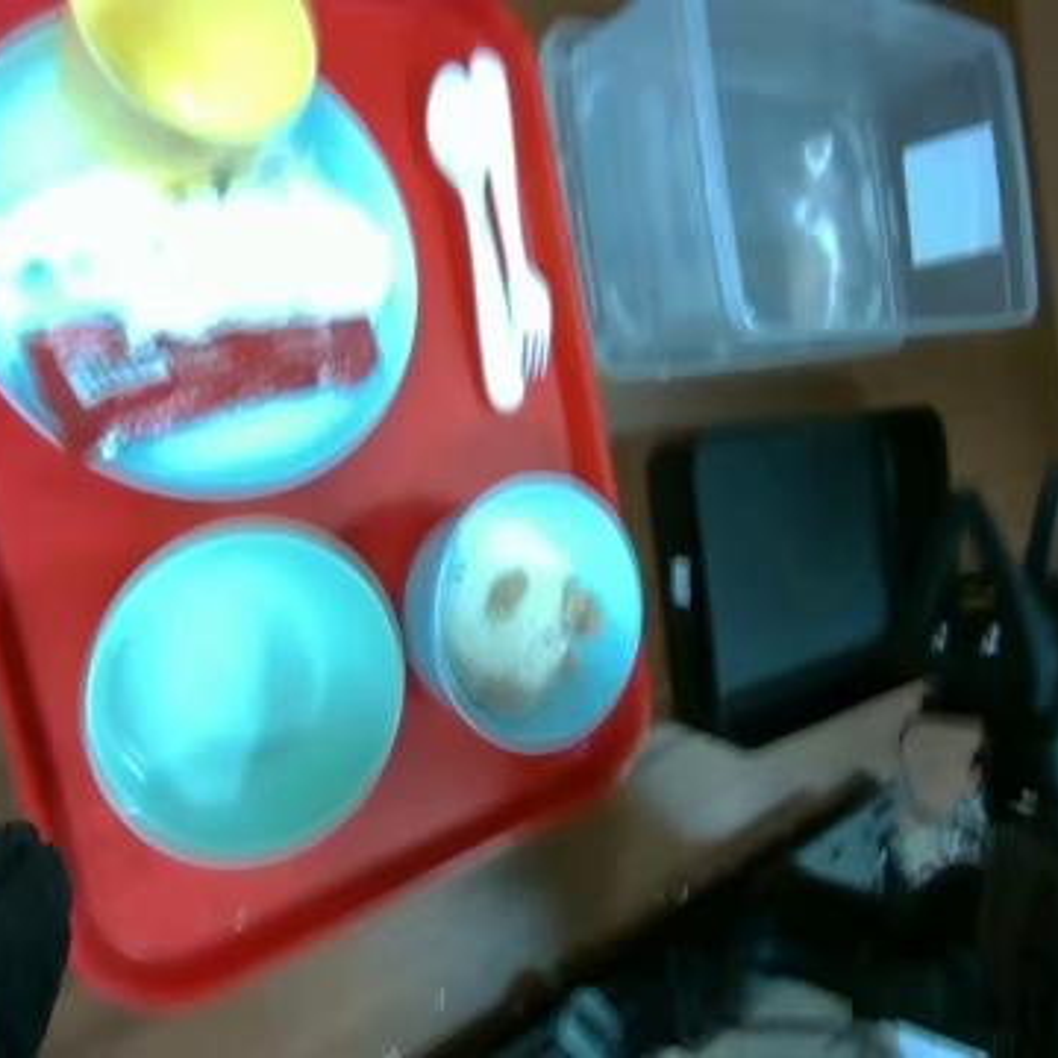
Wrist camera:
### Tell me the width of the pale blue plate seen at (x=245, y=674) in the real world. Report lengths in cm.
11.8

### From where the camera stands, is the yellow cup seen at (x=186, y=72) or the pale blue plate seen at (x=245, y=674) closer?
yellow cup

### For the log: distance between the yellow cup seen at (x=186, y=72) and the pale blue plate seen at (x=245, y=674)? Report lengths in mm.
221

